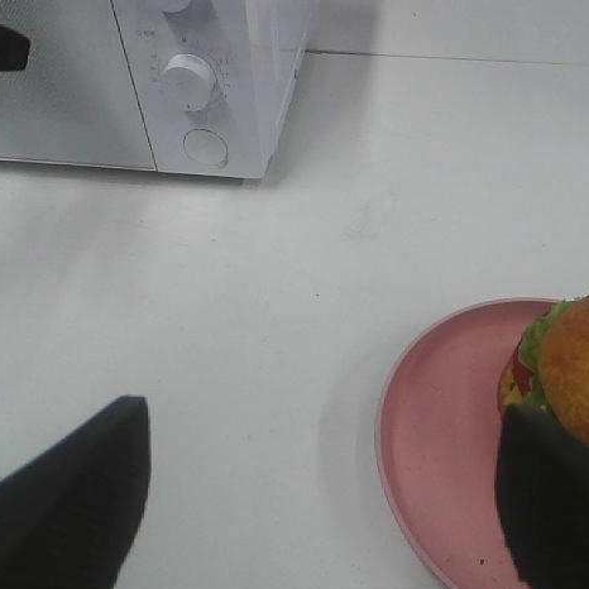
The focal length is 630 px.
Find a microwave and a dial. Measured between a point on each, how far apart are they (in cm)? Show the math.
Microwave: at (145, 85), depth ≈ 47.8 cm
Dial: at (191, 89), depth ≈ 45.7 cm
Difference in the image plane ≈ 4.0 cm
Depth difference = 47.8 − 45.7 = 2.1 cm
Distance = √(difference in the image plane² + depth difference²) = √(4.0² + 2.1²) = 4.5 cm
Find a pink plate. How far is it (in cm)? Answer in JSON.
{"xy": [437, 417], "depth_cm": 38.6}
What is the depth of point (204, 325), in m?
0.447
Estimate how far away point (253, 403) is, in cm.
40.4
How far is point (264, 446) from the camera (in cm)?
38.5
